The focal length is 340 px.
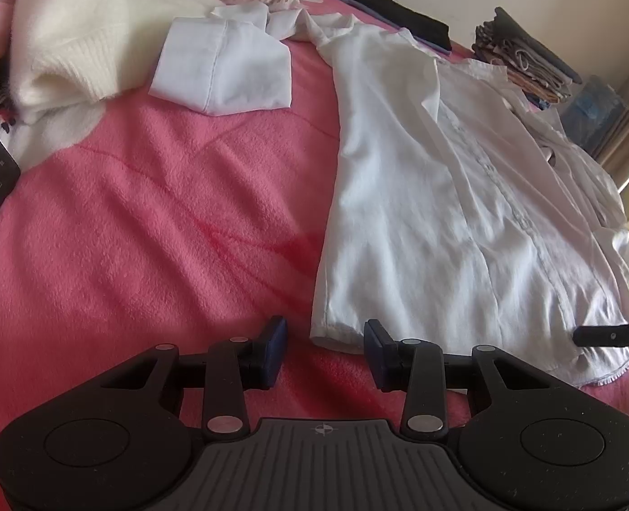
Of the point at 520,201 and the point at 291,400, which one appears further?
the point at 520,201

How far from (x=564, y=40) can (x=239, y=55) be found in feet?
6.126

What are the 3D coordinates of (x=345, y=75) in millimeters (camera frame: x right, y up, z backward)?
(31, 185, -314)

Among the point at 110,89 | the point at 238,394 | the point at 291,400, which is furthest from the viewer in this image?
the point at 110,89

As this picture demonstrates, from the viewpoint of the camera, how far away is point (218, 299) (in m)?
0.157

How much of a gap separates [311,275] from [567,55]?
1963mm

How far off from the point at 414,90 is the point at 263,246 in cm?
31.1

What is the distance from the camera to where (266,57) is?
26.0cm

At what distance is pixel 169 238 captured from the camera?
6.42 inches

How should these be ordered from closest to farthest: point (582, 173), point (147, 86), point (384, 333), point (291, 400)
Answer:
point (384, 333) < point (291, 400) < point (147, 86) < point (582, 173)

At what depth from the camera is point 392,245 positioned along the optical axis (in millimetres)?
214

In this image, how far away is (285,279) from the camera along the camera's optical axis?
176mm

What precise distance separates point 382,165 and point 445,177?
7.7 centimetres

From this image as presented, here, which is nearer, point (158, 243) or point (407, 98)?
point (158, 243)

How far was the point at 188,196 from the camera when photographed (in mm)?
182

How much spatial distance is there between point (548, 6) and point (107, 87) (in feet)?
6.248

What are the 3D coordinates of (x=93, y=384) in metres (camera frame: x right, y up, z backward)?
(-0.055, -0.032, -0.068)

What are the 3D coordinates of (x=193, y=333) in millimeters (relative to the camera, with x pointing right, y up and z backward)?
(-54, -35, -143)

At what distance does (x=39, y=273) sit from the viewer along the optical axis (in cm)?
12.8

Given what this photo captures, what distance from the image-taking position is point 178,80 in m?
0.201

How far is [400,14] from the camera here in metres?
0.641

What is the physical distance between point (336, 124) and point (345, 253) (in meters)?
0.138

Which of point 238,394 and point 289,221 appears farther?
point 289,221
